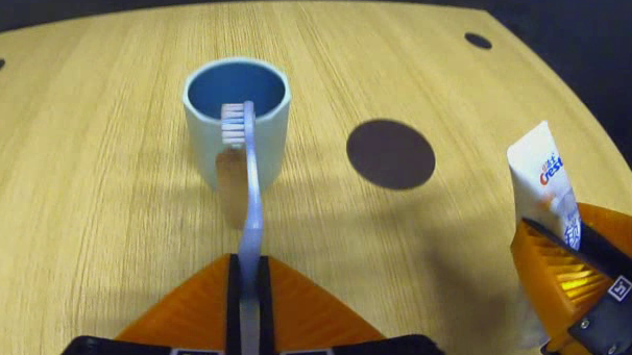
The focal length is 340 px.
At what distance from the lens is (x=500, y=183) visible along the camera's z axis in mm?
387

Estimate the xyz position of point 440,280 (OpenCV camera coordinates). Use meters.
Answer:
(0.129, 0.121, 0.309)

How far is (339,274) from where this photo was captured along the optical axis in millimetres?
299

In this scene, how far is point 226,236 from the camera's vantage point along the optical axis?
304 mm

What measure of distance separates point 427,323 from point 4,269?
1.381ft

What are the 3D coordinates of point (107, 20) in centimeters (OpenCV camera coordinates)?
(-39.1, -33.4, 47.7)

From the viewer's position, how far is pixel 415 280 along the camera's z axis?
0.306 metres

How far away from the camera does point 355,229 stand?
0.330 metres

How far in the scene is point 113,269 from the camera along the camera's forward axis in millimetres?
262

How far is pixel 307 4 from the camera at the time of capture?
57.8cm

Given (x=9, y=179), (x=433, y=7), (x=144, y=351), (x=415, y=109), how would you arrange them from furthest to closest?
(x=433, y=7) → (x=415, y=109) → (x=9, y=179) → (x=144, y=351)

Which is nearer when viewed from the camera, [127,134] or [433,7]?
[127,134]

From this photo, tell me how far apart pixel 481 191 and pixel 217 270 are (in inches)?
13.56

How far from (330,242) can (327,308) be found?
0.205 m

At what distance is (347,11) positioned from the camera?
1.910 ft

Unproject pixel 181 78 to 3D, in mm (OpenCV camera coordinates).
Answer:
(-186, -155, 419)

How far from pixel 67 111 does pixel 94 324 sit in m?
0.319

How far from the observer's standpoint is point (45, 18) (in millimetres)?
418

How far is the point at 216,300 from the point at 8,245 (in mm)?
310

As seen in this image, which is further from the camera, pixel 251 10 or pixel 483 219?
pixel 251 10

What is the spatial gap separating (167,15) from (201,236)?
0.487 meters

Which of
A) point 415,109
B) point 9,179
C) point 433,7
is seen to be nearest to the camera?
point 9,179

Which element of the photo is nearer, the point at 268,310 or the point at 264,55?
the point at 268,310
